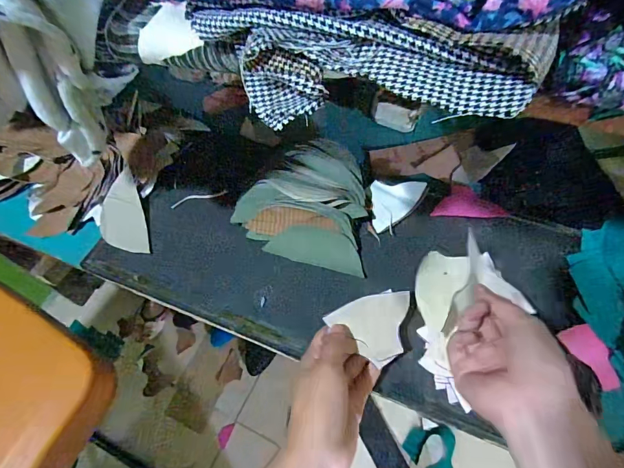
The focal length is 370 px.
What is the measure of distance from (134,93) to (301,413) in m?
0.451

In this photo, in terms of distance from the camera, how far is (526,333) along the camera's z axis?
0.252m

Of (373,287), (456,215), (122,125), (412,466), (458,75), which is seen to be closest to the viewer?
(458,75)

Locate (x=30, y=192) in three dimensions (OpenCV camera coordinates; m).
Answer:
(-0.378, -0.055, 0.491)

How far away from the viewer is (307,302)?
384mm

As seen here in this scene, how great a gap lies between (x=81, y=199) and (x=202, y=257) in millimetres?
197

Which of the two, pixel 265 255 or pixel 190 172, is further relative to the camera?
pixel 190 172

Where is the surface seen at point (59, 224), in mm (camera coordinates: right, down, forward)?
(-312, -12, 453)

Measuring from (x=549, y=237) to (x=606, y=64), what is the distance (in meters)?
0.301

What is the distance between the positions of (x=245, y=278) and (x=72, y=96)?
0.767ft

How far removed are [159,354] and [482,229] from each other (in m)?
0.898

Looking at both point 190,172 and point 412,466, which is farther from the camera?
point 412,466

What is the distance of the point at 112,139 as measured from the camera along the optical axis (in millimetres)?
462

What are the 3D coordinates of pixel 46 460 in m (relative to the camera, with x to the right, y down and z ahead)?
(-0.173, 0.147, 0.238)

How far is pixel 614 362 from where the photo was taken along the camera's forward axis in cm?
34.6

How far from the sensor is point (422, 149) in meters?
0.506

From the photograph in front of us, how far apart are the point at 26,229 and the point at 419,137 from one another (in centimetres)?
51.9

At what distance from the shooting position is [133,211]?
1.447ft

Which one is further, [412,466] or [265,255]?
[412,466]

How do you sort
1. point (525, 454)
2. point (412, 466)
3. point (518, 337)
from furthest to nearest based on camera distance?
point (412, 466) → point (518, 337) → point (525, 454)

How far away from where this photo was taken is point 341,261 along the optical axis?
0.402 meters

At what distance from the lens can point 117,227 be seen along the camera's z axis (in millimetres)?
432

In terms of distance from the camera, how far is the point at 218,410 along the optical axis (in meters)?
0.911
